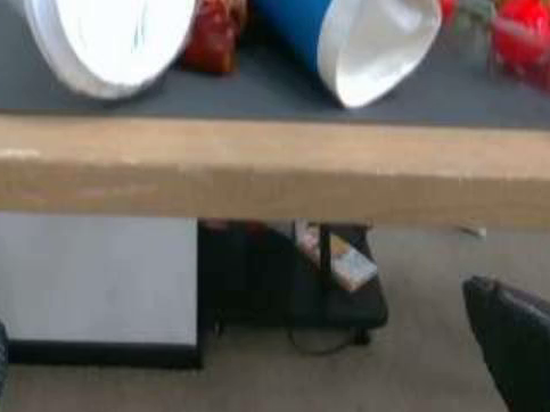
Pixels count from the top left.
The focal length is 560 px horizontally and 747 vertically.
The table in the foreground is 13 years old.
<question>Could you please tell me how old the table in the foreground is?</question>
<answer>The table is 13 years old.</answer>
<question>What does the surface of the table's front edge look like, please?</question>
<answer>Pale brown and wood-like</answer>
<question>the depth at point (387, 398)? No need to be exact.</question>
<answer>1158 millimeters.</answer>
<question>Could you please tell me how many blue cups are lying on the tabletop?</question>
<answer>One blue cup</answer>
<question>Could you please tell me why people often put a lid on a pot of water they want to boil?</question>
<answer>A lid keeps the heat in, so the water boils sooner.</answer>
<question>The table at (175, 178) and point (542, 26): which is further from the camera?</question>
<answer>Point (542, 26).</answer>
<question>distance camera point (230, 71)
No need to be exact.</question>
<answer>294 millimeters.</answer>
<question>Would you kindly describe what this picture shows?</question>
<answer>A dark tabletop with a pale brown edge holds a tipped blue cup, a round white object and some red items, with a white panel and a black stand on the floor beyond.</answer>
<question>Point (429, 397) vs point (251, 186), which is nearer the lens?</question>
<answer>Point (251, 186).</answer>
